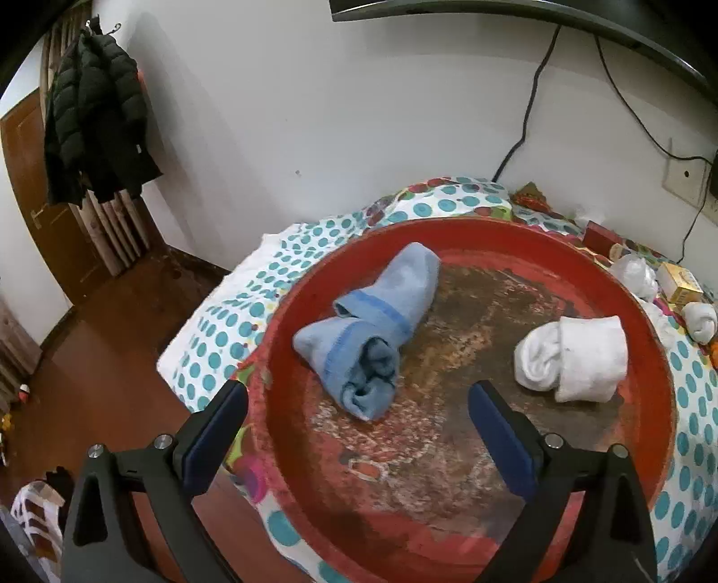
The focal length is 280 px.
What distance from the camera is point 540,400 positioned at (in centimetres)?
15.7

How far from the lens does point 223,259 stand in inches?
47.79

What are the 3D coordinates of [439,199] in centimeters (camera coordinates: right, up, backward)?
(10.9, 14.0, -33.9)

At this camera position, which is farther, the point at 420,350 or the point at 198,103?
the point at 198,103

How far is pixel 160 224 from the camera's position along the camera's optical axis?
1539 millimetres

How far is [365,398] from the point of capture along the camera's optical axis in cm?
15.2

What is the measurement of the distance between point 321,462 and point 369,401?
0.05 metres

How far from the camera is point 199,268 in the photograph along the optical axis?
146.0 centimetres

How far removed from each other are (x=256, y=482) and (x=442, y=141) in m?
0.50

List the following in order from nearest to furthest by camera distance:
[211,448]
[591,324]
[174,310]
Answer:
[211,448], [591,324], [174,310]

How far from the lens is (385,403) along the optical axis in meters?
0.16

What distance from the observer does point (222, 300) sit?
1.611ft

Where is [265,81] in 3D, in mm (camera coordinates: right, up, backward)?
(-211, 509, -453)

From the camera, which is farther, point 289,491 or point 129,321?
point 129,321

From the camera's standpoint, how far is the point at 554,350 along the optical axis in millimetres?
147

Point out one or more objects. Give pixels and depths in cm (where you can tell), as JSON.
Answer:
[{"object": "rolled white sock", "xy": [579, 359], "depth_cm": 13.0}, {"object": "round red tray", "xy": [664, 368]}, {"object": "dark padded jacket", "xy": [94, 117]}, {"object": "rolled blue sock", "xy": [373, 332], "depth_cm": 15.5}]

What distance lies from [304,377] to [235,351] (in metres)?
0.22

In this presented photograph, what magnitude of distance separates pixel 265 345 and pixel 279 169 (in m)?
0.60
